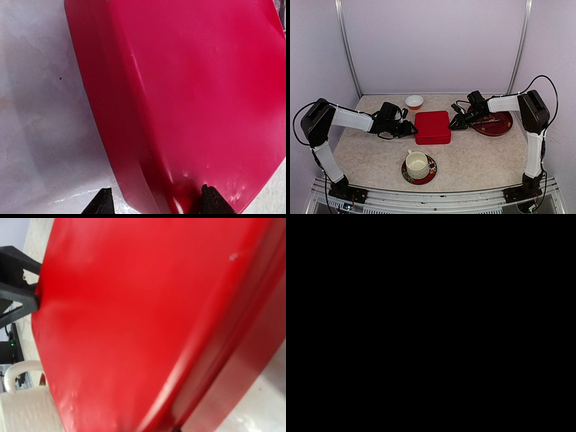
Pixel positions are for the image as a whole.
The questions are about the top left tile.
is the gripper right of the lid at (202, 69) no
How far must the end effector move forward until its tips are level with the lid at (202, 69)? Close to 1.3 inches.
